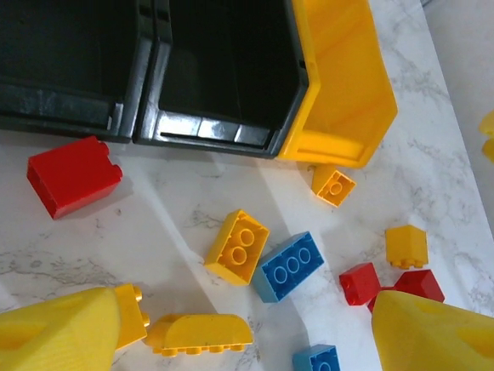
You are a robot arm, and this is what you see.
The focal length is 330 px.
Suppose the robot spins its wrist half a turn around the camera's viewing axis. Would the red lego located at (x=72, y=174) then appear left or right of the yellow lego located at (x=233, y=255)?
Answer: right
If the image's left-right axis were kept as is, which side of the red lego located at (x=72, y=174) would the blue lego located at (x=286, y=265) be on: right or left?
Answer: right
